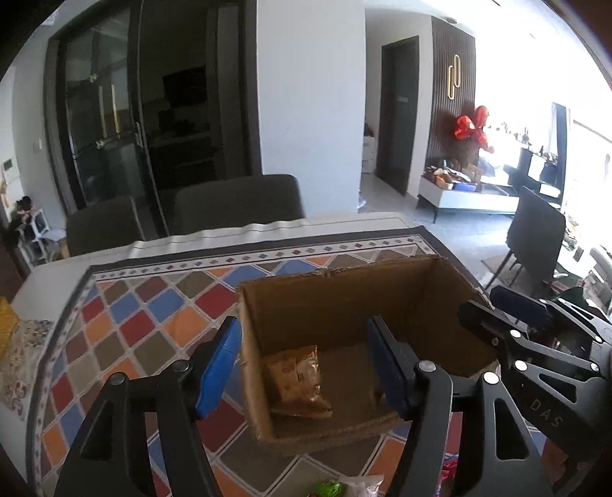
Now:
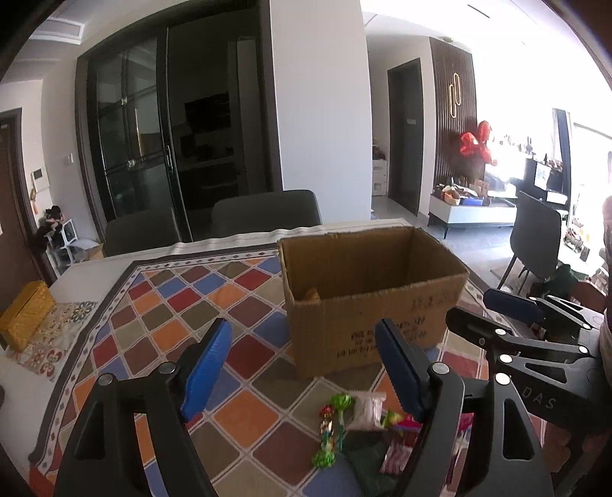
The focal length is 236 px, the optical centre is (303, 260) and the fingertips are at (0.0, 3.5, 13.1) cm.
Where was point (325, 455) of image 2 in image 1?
out of view
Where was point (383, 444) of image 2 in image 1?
out of view
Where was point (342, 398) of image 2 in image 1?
[330, 489]
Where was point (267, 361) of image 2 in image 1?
[236, 429]
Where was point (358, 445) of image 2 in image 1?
out of view
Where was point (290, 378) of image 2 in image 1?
[265, 454]
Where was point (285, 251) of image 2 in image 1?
[248, 297]
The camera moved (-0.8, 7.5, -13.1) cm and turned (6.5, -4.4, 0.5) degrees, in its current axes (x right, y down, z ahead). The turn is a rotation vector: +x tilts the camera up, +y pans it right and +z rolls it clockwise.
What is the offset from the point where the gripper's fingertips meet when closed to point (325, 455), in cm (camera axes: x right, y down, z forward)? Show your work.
In image 1: out of view, so can't triangulate
Depth by eye ≈ 18.6 cm
Right of the camera ≈ 2.4 cm
Down from the camera ≈ 20.8 cm
From the fingertips = (right, down, depth) - fingertips = (2.4, 20.8, 18.6) - (0.0, 3.5, 13.1) = (2.4, 17.3, 5.5) cm
If I closed now, would that point be between the fingertips? no
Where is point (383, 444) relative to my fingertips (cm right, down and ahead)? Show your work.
In image 1: out of view, so can't triangulate
Depth by eye ≈ 20.2 cm
Right of the camera ≈ 9.4 cm
Down from the camera ≈ 21.7 cm
From the fingertips = (right, down, depth) - fingertips = (9.4, 21.7, 20.2) - (0.0, 3.5, 13.1) = (9.4, 18.2, 7.1) cm
If I closed now, would that point be between the fingertips? no
